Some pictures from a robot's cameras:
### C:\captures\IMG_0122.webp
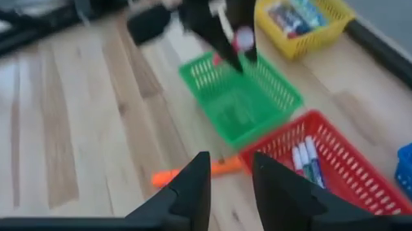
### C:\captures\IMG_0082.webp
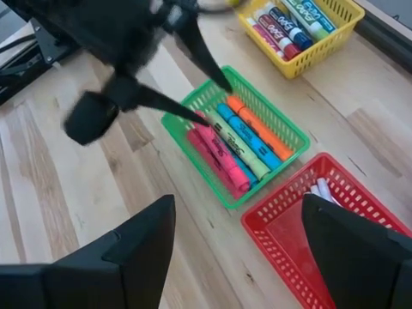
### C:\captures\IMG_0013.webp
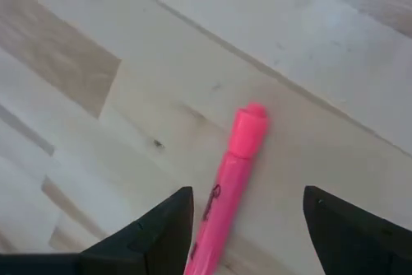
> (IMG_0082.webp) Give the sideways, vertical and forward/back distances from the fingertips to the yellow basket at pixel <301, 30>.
right 108 millimetres, up 83 millimetres, forward 311 millimetres
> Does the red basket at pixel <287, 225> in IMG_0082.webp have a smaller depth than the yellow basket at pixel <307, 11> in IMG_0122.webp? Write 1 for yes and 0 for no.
1
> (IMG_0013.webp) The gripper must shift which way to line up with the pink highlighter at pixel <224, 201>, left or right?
left
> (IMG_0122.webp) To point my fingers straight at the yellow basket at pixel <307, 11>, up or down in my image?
up
